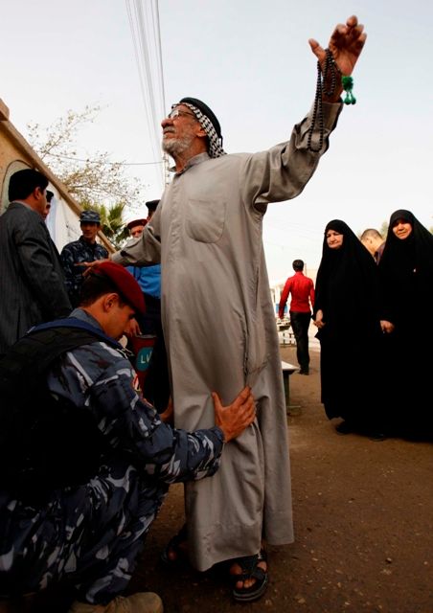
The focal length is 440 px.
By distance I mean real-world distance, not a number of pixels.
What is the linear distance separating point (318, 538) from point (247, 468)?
732 mm

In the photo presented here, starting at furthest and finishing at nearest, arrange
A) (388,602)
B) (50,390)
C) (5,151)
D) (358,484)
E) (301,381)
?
(301,381), (5,151), (358,484), (388,602), (50,390)

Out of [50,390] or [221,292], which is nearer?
[50,390]

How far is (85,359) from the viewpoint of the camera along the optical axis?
1237mm

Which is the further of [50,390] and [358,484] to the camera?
[358,484]

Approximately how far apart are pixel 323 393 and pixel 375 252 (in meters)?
2.09

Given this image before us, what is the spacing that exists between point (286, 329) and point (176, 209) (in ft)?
44.9

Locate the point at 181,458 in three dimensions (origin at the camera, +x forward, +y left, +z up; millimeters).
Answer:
(1414, 113, -493)

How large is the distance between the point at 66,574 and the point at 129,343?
1.81m

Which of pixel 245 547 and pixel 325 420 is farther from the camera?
pixel 325 420

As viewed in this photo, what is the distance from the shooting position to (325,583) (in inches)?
67.1

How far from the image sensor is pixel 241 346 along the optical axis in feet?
5.46

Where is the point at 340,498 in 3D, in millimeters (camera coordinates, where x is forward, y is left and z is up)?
(2510, -714, -1106)

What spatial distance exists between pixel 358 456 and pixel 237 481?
1.97 metres

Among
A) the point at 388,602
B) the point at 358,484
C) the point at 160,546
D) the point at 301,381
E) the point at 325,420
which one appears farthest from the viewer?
the point at 301,381

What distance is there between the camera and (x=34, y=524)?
113 cm

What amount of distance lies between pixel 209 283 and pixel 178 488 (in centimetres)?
165

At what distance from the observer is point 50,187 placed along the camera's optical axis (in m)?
4.91

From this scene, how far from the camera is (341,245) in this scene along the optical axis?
4102 millimetres

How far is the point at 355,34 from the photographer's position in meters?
1.34

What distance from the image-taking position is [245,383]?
1705 millimetres

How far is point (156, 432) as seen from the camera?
1334mm

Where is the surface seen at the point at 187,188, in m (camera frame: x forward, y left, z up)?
(1.77, 0.12, 0.48)
